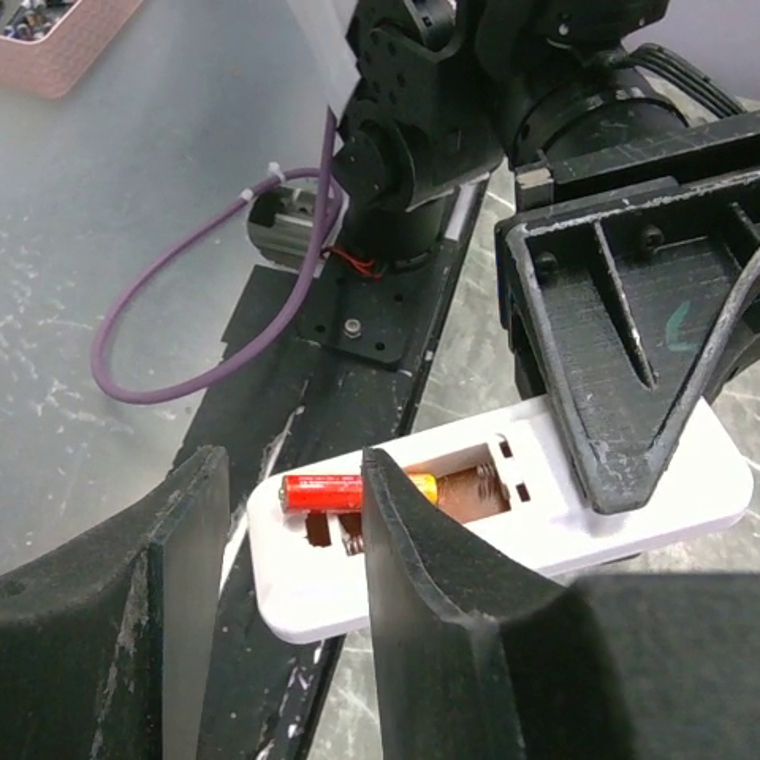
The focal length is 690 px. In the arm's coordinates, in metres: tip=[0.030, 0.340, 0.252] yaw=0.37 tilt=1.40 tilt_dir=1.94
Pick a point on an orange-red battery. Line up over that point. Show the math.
Orange-red battery: pixel (312, 491)
Where the gripper would land: (296, 529)
Offset right in the image ≈ 0.005 m
Offset up in the image ≈ 0.007 m
Image right, in the arm's axes = (cos(yaw), sin(yaw)) = (cos(0.37), sin(0.37)) = (0.932, 0.362)
Image up, in the arm's axes = (-sin(yaw), cos(yaw)) = (-0.362, 0.932)
Move = offset right × image right + offset up × image up = 0.005 × (0.932, 0.362) + 0.007 × (-0.362, 0.932) = (0.002, 0.008) m
Target = tip + move = (0.030, 0.340) + (0.002, 0.008) = (0.032, 0.348) m
Distance to move = √(0.002² + 0.008²) = 0.008 m
Already lined up (within 0.02 m)? 0.008 < 0.02, so yes
